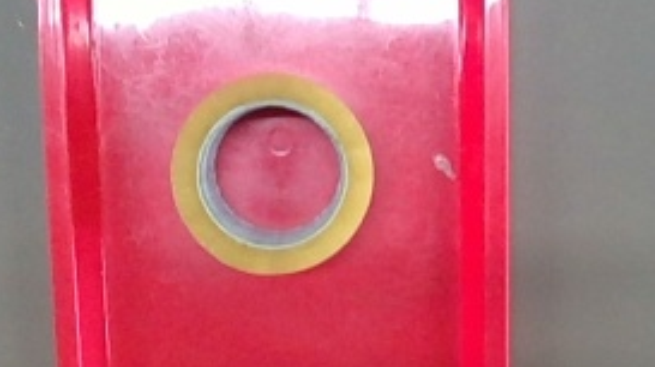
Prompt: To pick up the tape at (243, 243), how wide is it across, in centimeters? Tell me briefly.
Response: About 11.1 cm.

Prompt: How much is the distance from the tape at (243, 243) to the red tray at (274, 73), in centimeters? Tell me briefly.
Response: Roughly 10.8 cm.

